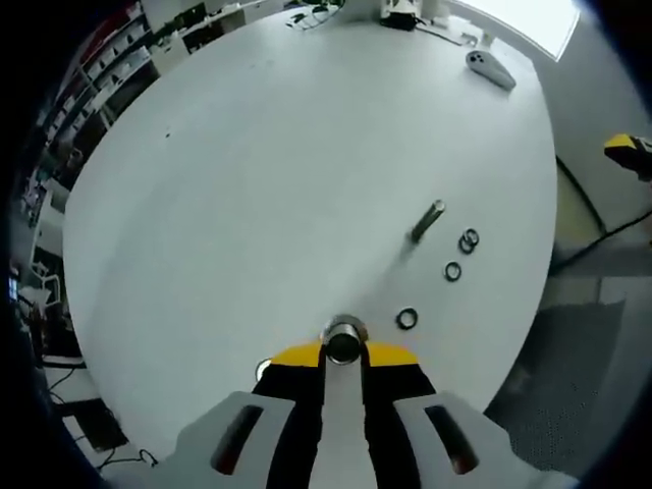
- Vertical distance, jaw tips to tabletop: 5 centimeters.
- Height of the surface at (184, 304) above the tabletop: 0 centimeters.
